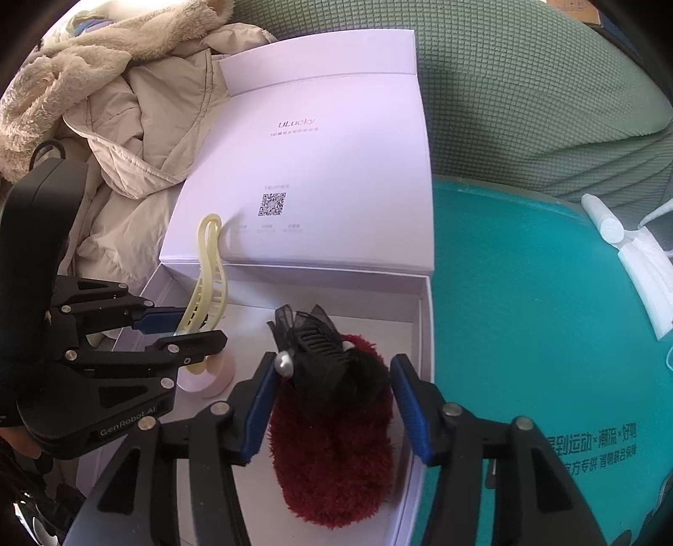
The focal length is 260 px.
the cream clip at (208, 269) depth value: 6.1 inches
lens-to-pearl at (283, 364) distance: 4.2 inches
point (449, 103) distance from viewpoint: 9.8 inches
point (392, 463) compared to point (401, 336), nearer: point (392, 463)
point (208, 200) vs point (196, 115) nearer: point (208, 200)
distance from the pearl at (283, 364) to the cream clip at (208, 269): 3.5 inches
